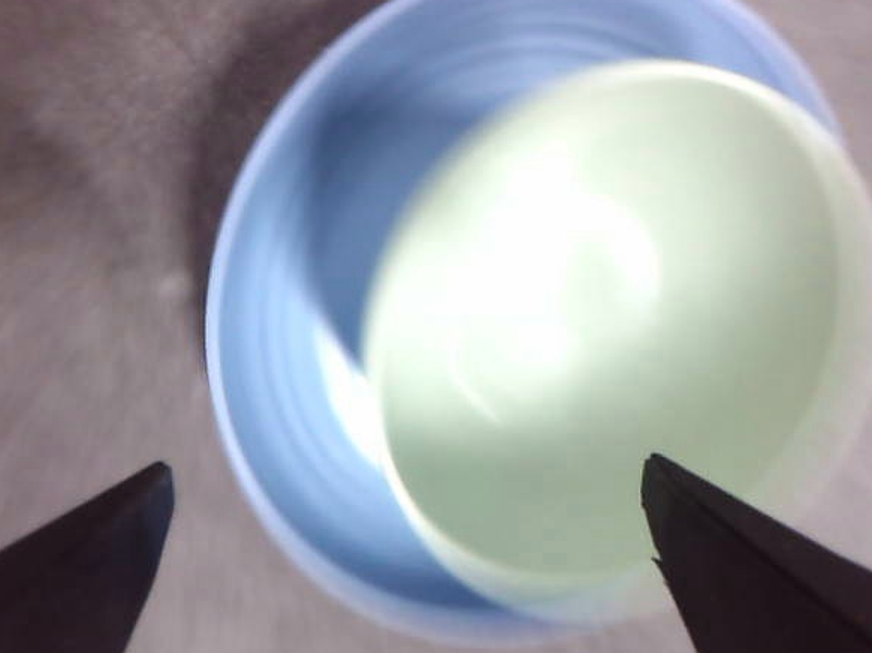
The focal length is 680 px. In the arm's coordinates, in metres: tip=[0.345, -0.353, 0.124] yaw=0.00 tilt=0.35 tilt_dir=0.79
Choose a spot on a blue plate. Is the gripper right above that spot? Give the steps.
Blue plate: at (467, 41)
Spot straight below the gripper: (342, 378)
Offset right in the picture ≈ 0.037 m
Offset up in the picture ≈ 0.100 m
Picture right, in the arm's axes = (cos(yaw), sin(yaw)) = (cos(0.00), sin(0.00)) = (1.000, 0.000)
Picture up, in the arm's axes = (-sin(yaw), cos(yaw)) = (0.000, 1.000)
Move = offset right × picture right + offset up × picture up = 0.037 × (1.000, 0.000) + 0.100 × (0.000, 1.000) = (0.037, 0.100) m
New position = tip + move = (0.345, -0.353) + (0.037, 0.100) = (0.382, -0.253) m
Distance to move = √(0.037² + 0.100²) = 0.107 m
Lined up (within 0.02 m)? 0.107 ≥ 0.02, so no
